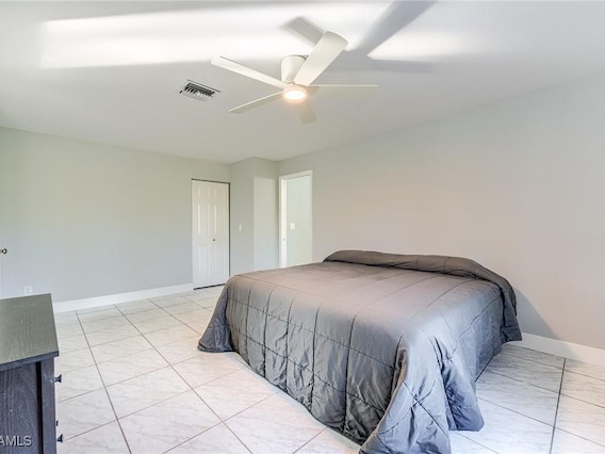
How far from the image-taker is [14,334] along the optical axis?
101cm

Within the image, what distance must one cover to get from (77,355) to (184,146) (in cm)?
287

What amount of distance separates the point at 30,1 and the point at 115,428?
2.34 metres

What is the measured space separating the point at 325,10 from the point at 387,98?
128 cm

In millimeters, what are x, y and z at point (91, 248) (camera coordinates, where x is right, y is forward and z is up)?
(-2948, 3959, -304)

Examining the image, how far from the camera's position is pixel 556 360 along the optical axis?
2383 mm

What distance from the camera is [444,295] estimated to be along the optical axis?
1.93 m

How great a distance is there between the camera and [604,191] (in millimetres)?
2273

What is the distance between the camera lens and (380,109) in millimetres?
2896

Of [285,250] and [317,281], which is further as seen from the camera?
[285,250]

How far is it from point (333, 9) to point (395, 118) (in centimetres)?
182

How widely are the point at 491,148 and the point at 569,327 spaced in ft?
5.58

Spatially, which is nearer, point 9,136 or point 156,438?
point 156,438

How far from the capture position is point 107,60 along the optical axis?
2.00m

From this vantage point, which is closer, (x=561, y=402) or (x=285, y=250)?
(x=561, y=402)

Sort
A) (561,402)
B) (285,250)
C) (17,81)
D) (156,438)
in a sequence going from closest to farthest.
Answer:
(156,438) < (561,402) < (17,81) < (285,250)

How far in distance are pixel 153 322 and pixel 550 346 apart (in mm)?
3947

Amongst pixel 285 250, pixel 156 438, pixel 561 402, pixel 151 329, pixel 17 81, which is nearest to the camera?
pixel 156 438

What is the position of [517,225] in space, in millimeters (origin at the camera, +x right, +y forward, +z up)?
(1979, 2673, 15)

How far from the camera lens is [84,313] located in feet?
11.9

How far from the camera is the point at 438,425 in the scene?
1.35 meters

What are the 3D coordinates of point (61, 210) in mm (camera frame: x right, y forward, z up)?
(-3180, 3737, 218)

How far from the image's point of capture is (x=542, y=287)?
2.55m
